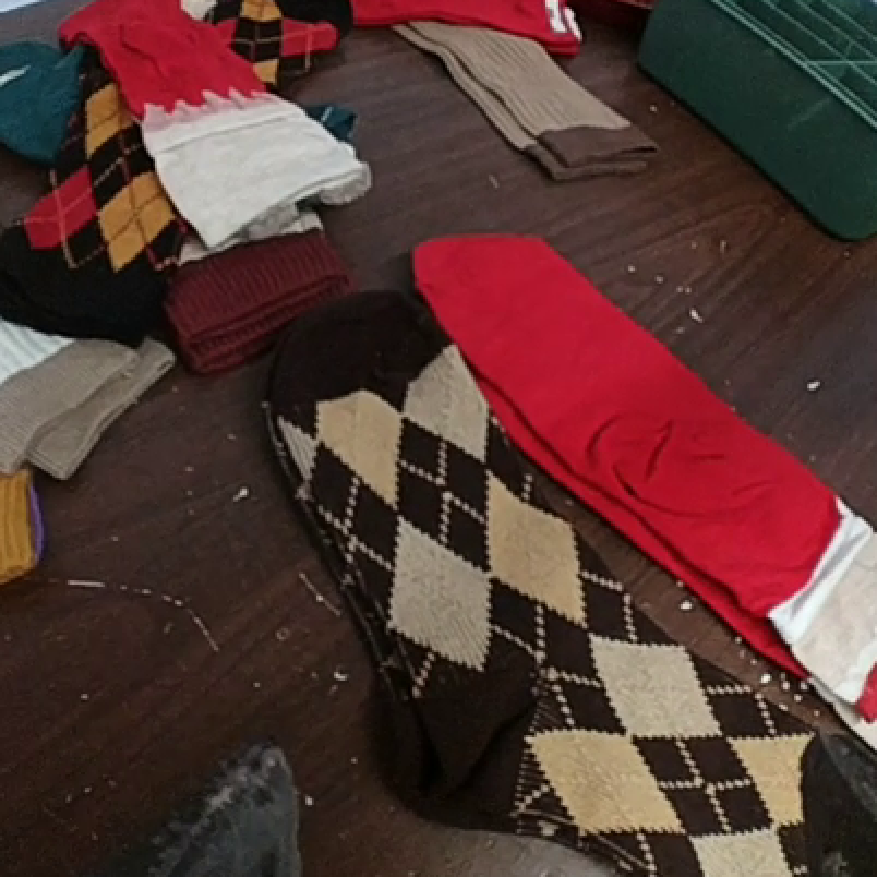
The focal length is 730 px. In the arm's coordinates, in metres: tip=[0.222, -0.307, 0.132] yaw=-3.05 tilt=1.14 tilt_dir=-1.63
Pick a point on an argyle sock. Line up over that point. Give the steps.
Argyle sock: at (546, 714)
Spot straight below the gripper: (429, 841)
Gap right in the image ~ 0.032 m
Gap up in the image ~ 0.040 m
Image right, in the arm's axes = (cos(yaw), sin(yaw)) = (cos(-3.05), sin(-3.05)) = (-0.996, -0.091)
Image up, in the arm's axes = (-sin(yaw), cos(yaw)) = (0.091, -0.996)
Move = gap right * image right + gap up * image up = 0.032 * (-0.996, -0.091) + 0.040 * (0.091, -0.996) = (-0.028, -0.043) m
Goal = tip + move = (0.222, -0.307) + (-0.028, -0.043) = (0.194, -0.350) m
Distance to move = sqrt((-0.028)**2 + (-0.043)**2) = 0.051 m
Lined up already (within 0.02 m)? 0.051 >= 0.02, so no
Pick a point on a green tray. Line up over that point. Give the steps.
Green tray: at (808, 75)
Spot straight below the gripper: (429, 841)
Gap right in the image ~ 0.168 m
Gap up in the image ~ 0.378 m
Image right, in the arm's axes = (cos(yaw), sin(yaw)) = (cos(-3.05), sin(-3.05)) = (-0.996, -0.091)
Image up, in the arm's axes = (-sin(yaw), cos(yaw)) = (0.091, -0.996)
Move = gap right * image right + gap up * image up = 0.168 * (-0.996, -0.091) + 0.378 * (0.091, -0.996) = (-0.133, -0.392) m
Goal = tip + move = (0.222, -0.307) + (-0.133, -0.392) = (0.089, -0.699) m
Distance to move = sqrt((-0.133)**2 + (-0.392)**2) = 0.414 m
Lined up already (within 0.02 m)? 0.414 >= 0.02, so no
